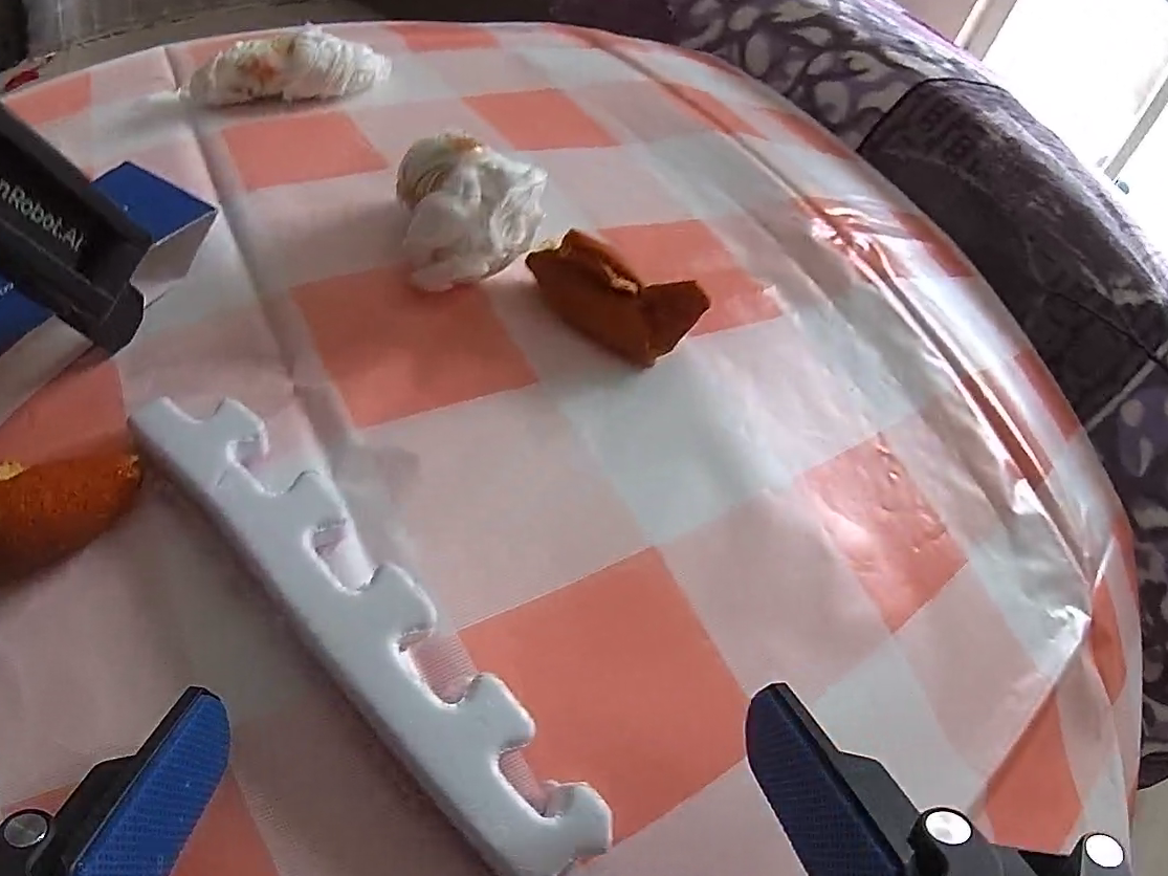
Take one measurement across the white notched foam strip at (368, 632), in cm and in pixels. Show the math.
Actual span ≈ 2.3 cm
Edges: (328, 667), (419, 590)
Apparent span = √((419 - 328)² + (667 - 590)²) = 119 px
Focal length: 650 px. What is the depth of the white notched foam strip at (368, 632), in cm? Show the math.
Depth = focal length × actual span / apparent span = 650 × 2.3 / 119 = 12.6 cm
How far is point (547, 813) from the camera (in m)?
0.113
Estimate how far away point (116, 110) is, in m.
0.214
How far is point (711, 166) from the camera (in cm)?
25.7
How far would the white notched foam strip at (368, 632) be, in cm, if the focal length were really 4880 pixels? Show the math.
Depth = focal length × actual span / apparent span = 4880 × 2.3 / 119 = 94.3 cm
